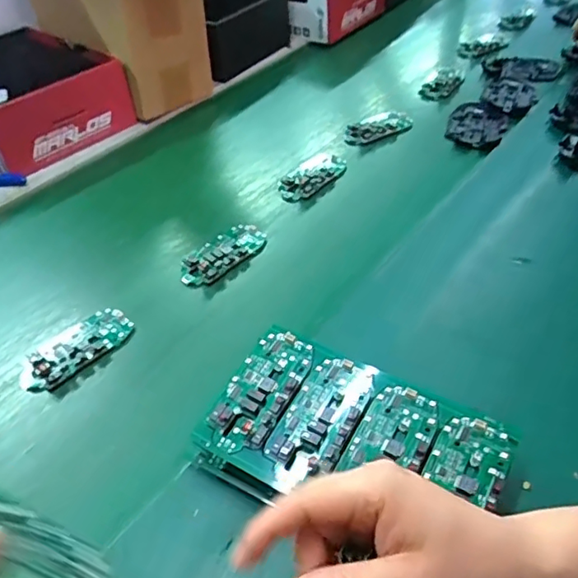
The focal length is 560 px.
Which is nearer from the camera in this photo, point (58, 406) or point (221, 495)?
point (221, 495)

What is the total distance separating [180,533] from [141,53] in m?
0.57

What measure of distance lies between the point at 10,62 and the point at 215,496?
69.2 centimetres

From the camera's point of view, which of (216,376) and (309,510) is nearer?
(309,510)

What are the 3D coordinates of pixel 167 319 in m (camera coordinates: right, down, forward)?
(-0.112, 0.028, 0.519)

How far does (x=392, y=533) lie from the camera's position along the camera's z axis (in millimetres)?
249

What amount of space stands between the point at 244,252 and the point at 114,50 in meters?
0.34

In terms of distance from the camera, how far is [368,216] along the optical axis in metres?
0.64

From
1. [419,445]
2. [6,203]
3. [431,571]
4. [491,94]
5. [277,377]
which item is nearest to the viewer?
[431,571]

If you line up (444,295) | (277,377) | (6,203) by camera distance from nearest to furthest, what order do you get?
(277,377) < (444,295) < (6,203)

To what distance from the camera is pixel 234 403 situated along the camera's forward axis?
0.39m

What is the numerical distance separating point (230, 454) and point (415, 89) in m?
0.69

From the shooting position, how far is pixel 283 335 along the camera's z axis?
0.43 meters

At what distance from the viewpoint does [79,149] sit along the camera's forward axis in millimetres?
720

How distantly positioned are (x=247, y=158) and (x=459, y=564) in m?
0.59

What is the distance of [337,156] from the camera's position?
69.7 cm

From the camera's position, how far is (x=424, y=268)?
1.845 ft

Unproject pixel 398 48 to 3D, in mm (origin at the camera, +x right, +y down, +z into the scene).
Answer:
(180, -395, 923)

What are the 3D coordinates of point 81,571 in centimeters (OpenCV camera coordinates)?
(-10.3, 14.0, 27.9)

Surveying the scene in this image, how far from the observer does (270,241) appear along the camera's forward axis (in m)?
0.59

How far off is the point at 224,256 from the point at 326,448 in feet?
0.84

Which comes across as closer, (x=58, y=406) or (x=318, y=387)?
(x=318, y=387)

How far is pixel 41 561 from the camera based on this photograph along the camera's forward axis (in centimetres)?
27.5
